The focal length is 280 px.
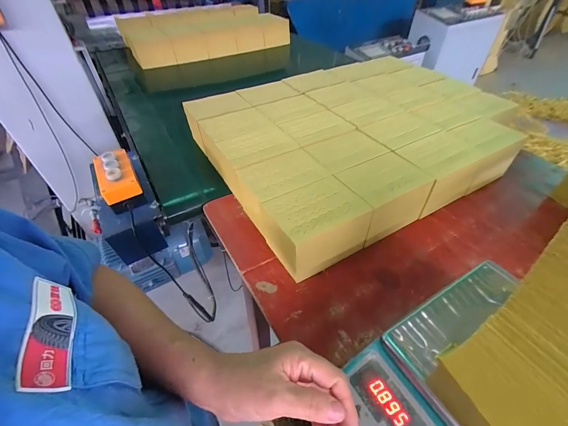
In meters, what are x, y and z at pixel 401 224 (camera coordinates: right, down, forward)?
(0.248, 0.024, 0.592)

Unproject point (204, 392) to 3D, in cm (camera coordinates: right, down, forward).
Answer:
(-6.9, 15.6, 24.5)

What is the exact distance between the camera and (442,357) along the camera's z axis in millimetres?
321

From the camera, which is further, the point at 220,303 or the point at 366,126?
the point at 220,303

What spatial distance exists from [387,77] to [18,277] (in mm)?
1019

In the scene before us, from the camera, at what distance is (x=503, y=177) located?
0.74 meters

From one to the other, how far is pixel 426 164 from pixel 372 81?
0.42m

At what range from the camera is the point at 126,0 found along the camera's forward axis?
1.54 meters

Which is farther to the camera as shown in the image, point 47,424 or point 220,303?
point 220,303

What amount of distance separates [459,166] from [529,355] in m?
0.44

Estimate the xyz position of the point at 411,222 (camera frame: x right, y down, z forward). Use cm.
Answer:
(27.4, 1.9, 60.6)

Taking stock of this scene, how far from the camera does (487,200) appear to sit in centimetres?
67.9

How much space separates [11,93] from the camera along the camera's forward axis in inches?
33.16

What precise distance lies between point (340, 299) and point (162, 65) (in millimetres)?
1238

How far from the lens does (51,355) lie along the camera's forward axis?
17.3 cm

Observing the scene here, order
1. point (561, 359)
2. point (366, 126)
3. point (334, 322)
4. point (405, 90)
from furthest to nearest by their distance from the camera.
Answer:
point (405, 90) > point (366, 126) > point (334, 322) > point (561, 359)

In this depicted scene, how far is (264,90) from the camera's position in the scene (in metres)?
0.83

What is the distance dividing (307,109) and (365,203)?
0.37 m

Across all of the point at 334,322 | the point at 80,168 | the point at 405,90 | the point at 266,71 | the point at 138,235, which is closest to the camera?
the point at 334,322

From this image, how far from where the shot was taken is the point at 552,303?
210mm

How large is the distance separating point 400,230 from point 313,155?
0.25 metres

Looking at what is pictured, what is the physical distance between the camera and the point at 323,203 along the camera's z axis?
50.7 cm

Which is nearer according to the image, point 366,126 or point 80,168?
point 366,126
